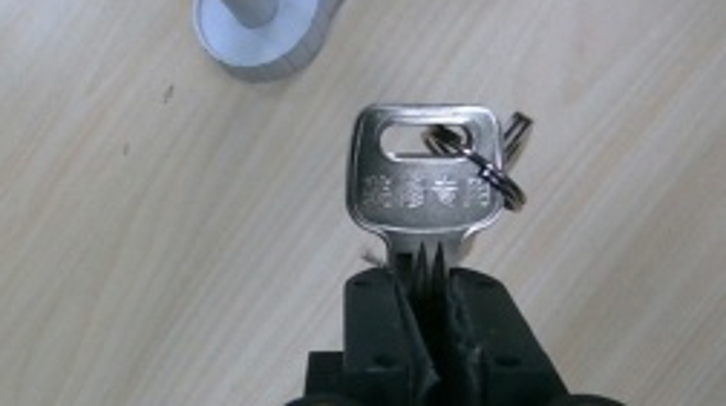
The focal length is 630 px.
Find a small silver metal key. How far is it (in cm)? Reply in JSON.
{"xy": [424, 203], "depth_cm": 11.4}
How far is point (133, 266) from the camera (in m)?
0.288
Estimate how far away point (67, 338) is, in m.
0.291
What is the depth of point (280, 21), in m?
0.269
